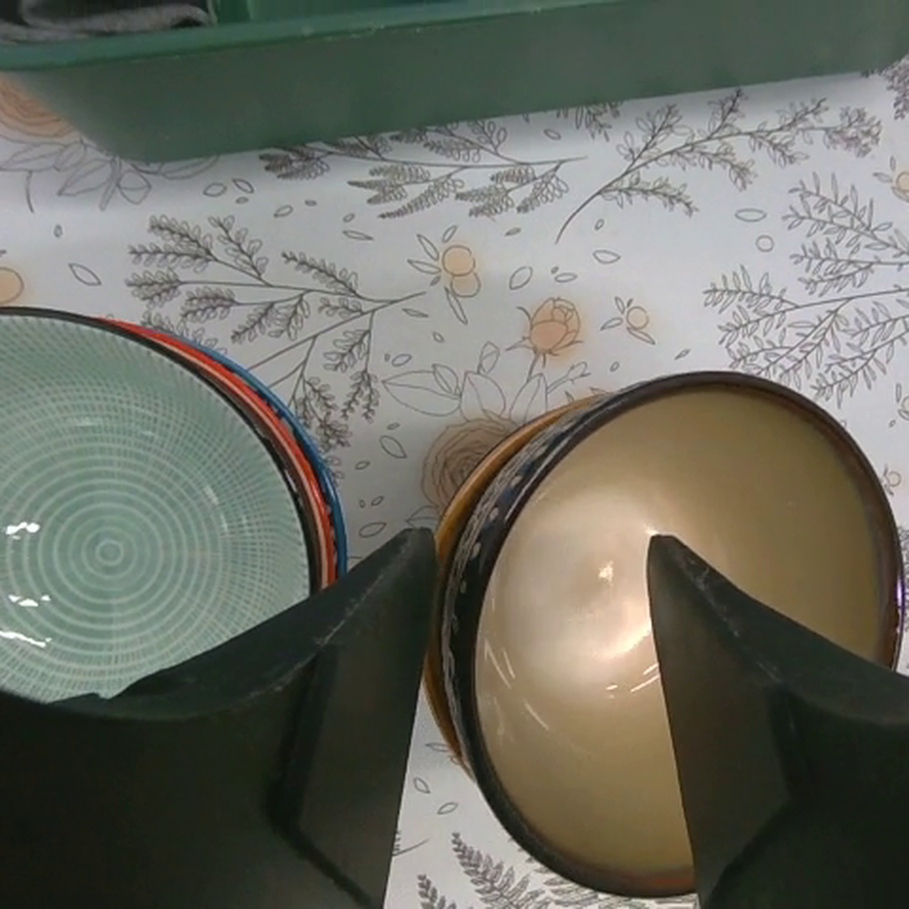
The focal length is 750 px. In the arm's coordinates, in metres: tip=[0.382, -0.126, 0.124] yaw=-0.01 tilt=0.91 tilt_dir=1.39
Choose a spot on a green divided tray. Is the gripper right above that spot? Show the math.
Green divided tray: pixel (288, 71)
Spot straight below the gripper: (512, 537)
Offset right in the image: about -0.054 m
Offset up in the image: about 0.110 m
Image right, in the arm's axes = (cos(yaw), sin(yaw)) = (cos(-0.01), sin(-0.01)) = (1.000, -0.010)
Image up, in the arm's axes = (-sin(yaw), cos(yaw)) = (0.010, 1.000)
Move = offset right * image right + offset up * image up = -0.054 * (1.000, -0.010) + 0.110 * (0.010, 1.000) = (-0.053, 0.111) m
Target = tip + move = (0.382, -0.126) + (-0.053, 0.111) = (0.329, -0.015) m
Distance to move = sqrt((-0.053)^2 + 0.111^2) = 0.123 m
Lined up (within 0.02 m)? 0.123 >= 0.02, so no
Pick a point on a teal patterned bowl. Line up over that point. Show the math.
Teal patterned bowl: pixel (129, 531)
Spot straight below the gripper: (512, 537)
Offset right in the image: about -0.096 m
Offset up in the image: about 0.000 m
Image right, in the arm's axes = (cos(yaw), sin(yaw)) = (cos(-0.01), sin(-0.01)) = (1.000, -0.010)
Image up, in the arm's axes = (-sin(yaw), cos(yaw)) = (0.010, 1.000)
Move = offset right * image right + offset up * image up = -0.096 * (1.000, -0.010) + 0.000 * (0.010, 1.000) = (-0.096, 0.001) m
Target = tip + move = (0.382, -0.126) + (-0.096, 0.001) = (0.286, -0.125) m
Distance to move = sqrt((-0.096)^2 + 0.001^2) = 0.096 m
Lined up already (within 0.02 m)? 0.096 >= 0.02, so no
